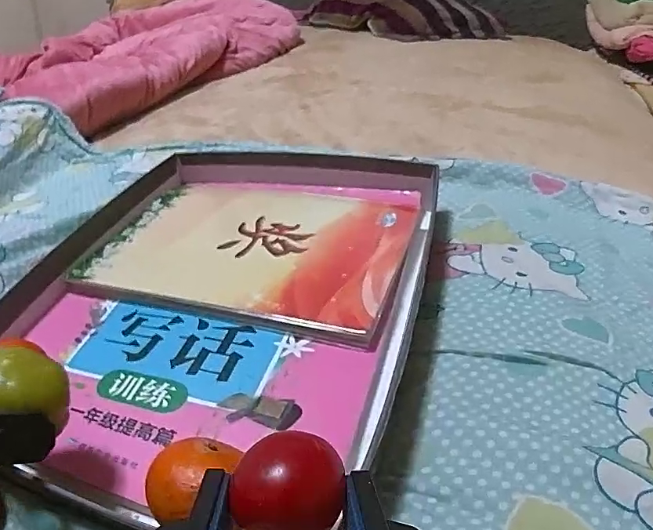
Query: quick q: the blue cartoon-print blanket at (615, 333) under 20 in from the cam? Reply YES or NO.
Result: YES
Query: If I drew a straight line from the pink quilt at (114, 59) to the small red fruit at (292, 488), how long would it be? Reply in plain English.
Result: 31.7 in
Query: How far away does the small red fruit at (292, 488) sit from the point where this was shot? Reply in plain English.
Result: Somewhere near 3.8 in.
Query: Any idea how far the blue cartoon-print blanket at (615, 333) is from pixel (172, 470)? Reply in plain English.
Result: They're about 9.2 in apart.
Query: Determine whether the pink quilt at (114, 59) is positioned at a distance of less than 20 in from the camera. Reply YES or NO.
Result: NO
Query: Is pixel (311, 198) farther from the camera than pixel (508, 146), or is it the other way around? Reply in plain English.
Result: Pixel (508, 146), I'd say.
